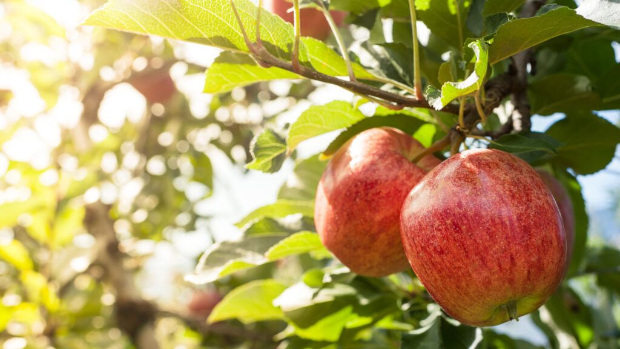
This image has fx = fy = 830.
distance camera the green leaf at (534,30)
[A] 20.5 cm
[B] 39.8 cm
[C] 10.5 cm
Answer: B
